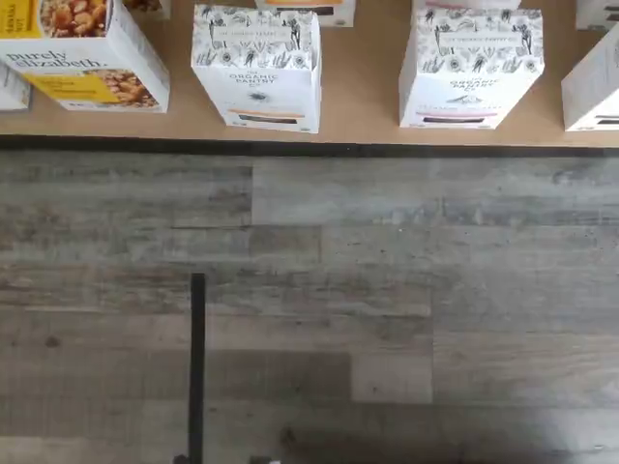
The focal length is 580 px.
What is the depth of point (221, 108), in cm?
68.7
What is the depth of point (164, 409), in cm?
78.0
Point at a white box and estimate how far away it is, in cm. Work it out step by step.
Pixel: (256, 58)
Edge pixels: (192, 64), (320, 73)
Size in the image = √((320 − 192)² + (73 − 64)²) = 128 px
Physical size ≈ 12.6 cm
Distance = focal length × physical size ÷ size in the image = 580 × 12.6 ÷ 128 = 57.1 cm
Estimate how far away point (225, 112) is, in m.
0.697
